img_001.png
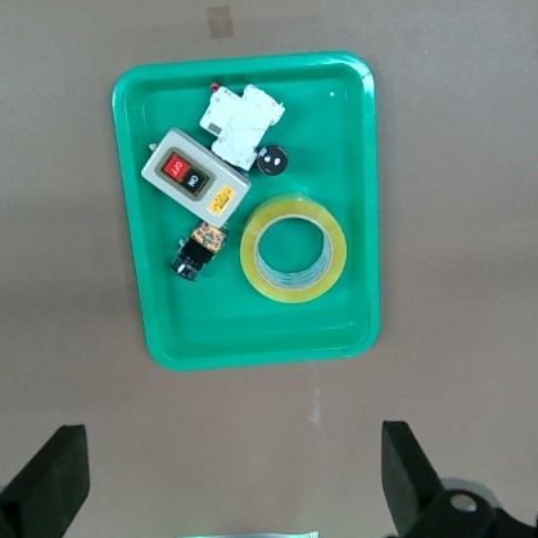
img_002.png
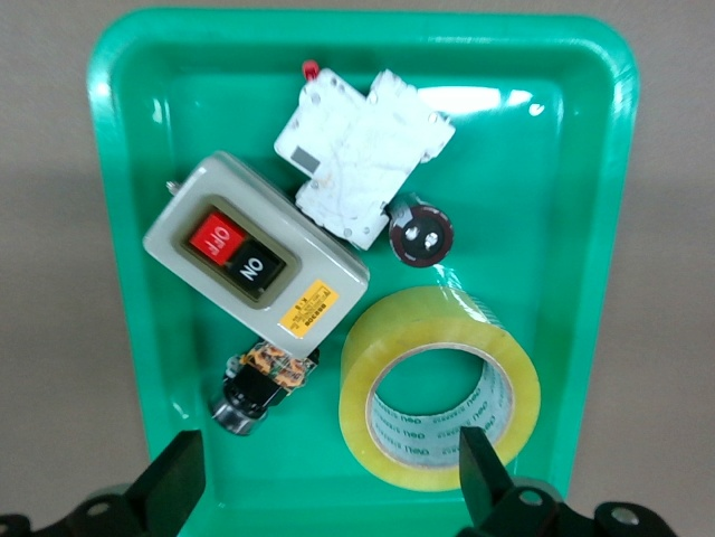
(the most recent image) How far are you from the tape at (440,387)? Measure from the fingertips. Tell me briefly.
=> I'd put it at 5.5 inches.
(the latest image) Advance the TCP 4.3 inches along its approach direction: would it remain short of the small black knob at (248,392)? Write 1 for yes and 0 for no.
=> 0
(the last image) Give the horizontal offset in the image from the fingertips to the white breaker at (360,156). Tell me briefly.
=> Around 0.4 inches right.
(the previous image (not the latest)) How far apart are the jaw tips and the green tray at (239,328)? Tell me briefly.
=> roughly 16.8 inches
